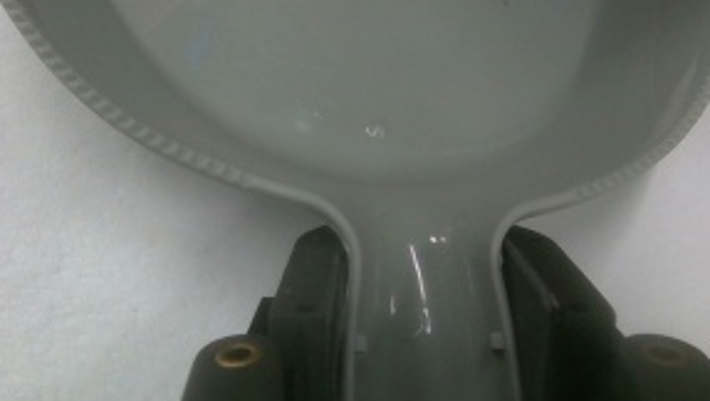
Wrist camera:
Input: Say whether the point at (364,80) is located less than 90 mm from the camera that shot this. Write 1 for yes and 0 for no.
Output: 0
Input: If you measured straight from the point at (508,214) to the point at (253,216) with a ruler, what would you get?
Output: Straight line: 54 mm.
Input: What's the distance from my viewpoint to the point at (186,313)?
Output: It's 114 mm away.
